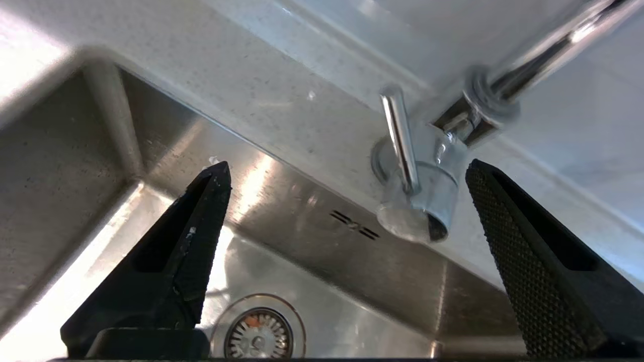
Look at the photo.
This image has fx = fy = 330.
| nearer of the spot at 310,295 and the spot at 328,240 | the spot at 328,240 |
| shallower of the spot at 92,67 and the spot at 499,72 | the spot at 499,72 |
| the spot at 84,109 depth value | 10.9 in |
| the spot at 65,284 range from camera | 14.7 in |
